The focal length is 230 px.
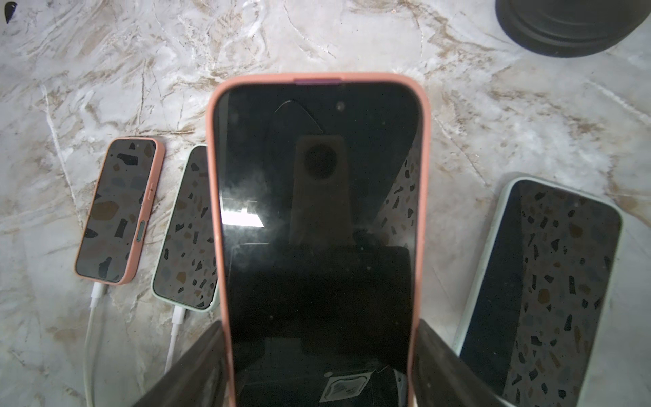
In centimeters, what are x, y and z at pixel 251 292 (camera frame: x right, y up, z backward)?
(-2.6, -3.1, -8.5)

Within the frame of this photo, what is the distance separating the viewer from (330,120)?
77mm

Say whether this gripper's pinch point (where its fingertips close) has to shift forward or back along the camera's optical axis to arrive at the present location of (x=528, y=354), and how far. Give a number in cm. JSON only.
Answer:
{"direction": "forward", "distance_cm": 5.9}

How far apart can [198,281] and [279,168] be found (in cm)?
18.3

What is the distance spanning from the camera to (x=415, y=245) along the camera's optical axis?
0.270ft

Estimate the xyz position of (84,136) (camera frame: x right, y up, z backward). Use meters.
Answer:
(-0.305, 0.079, -0.294)

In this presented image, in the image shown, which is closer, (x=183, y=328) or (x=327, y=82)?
(x=327, y=82)

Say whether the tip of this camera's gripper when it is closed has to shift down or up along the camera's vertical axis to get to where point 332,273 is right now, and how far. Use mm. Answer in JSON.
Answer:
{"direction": "up", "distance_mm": 26}

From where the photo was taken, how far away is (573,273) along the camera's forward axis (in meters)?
0.158

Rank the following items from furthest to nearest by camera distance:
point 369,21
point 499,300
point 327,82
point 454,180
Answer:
point 369,21 → point 454,180 → point 499,300 → point 327,82

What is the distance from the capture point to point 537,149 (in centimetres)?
18.8

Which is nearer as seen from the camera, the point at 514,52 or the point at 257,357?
the point at 257,357

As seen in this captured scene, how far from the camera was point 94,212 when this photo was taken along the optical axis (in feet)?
0.823

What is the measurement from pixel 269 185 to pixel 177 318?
0.204 metres

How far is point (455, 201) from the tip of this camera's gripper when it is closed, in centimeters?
15.7

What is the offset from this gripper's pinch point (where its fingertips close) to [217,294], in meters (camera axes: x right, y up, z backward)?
(-0.094, -0.028, -0.112)

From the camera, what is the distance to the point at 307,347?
0.088 m

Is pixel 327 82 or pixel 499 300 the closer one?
pixel 327 82

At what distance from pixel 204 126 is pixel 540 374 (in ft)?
1.156

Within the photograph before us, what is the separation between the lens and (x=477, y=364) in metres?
0.159

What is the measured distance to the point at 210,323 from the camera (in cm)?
21.1

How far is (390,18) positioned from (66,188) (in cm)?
42.4

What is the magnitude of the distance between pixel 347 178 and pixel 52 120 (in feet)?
1.490

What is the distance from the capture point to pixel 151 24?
313mm

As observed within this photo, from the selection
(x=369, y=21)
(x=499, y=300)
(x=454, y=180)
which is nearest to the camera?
(x=499, y=300)

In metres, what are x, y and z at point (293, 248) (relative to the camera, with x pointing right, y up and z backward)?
(-0.010, -0.016, -0.083)

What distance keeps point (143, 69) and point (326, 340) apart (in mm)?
379
